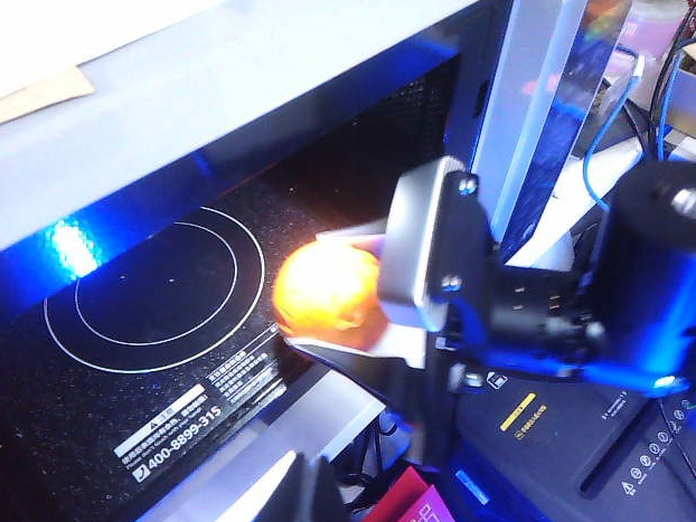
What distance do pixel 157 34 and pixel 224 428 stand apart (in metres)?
0.241

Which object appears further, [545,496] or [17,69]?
[545,496]

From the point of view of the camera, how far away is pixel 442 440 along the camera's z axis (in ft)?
0.839

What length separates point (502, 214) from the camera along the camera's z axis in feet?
1.153

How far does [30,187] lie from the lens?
13.8 cm

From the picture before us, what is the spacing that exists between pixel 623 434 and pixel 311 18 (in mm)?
559

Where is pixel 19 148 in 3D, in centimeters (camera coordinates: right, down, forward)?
(-9.3, -3.2, 14.6)

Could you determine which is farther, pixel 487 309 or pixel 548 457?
pixel 548 457

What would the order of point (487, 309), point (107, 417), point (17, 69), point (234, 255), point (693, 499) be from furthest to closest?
1. point (693, 499)
2. point (234, 255)
3. point (107, 417)
4. point (487, 309)
5. point (17, 69)

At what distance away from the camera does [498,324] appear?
0.828ft

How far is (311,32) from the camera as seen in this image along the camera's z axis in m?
0.191

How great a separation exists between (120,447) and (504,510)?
1.391 feet

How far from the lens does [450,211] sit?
0.195 m

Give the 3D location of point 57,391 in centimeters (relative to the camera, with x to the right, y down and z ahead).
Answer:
(-18.7, 8.4, 33.4)

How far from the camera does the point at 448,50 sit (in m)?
0.230

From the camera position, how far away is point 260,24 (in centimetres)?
19.3

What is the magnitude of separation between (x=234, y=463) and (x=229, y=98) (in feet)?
0.893
